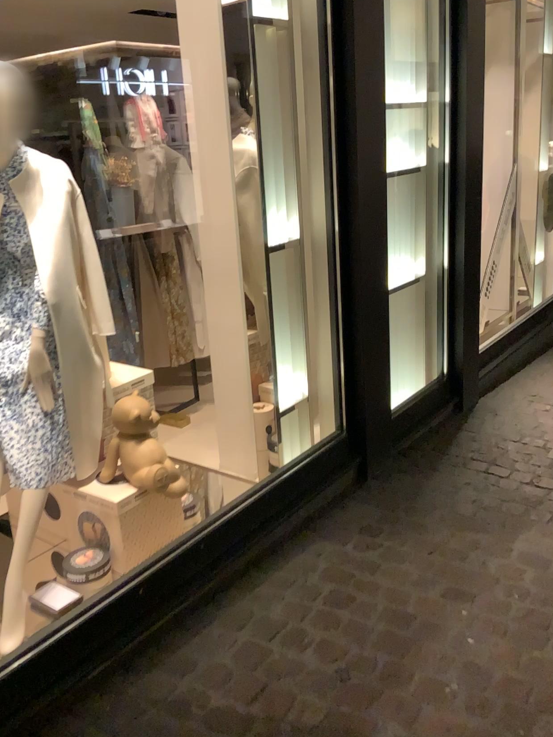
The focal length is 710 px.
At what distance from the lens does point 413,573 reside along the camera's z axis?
7.77ft

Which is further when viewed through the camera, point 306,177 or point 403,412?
point 403,412

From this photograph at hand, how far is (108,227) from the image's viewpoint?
139 inches

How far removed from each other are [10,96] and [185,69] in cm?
92

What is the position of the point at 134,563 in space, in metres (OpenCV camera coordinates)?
(-0.49, 0.68, 2.52)

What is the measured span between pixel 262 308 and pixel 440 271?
102 centimetres

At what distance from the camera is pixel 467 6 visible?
318 centimetres

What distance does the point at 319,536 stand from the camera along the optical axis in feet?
8.51

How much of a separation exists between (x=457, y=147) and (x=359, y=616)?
7.50 feet

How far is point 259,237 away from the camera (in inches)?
131

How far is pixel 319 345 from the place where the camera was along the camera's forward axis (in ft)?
9.55

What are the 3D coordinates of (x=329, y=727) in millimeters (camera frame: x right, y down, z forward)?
(129, 865, 1757)

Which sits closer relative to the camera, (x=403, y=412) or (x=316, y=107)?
(x=316, y=107)

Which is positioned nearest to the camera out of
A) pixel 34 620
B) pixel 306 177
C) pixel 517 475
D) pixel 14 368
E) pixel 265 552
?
pixel 34 620

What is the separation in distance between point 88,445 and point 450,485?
1.48 m

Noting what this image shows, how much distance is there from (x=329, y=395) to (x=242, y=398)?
57 centimetres

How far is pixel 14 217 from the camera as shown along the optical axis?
238 cm

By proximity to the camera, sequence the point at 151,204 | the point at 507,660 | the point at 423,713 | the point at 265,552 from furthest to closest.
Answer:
the point at 151,204 → the point at 265,552 → the point at 507,660 → the point at 423,713

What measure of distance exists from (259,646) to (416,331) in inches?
75.6

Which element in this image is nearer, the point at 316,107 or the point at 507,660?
the point at 507,660

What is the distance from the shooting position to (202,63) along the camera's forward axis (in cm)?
293

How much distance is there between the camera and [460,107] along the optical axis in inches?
131

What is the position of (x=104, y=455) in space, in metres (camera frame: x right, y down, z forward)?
(-0.62, 0.32, 2.61)
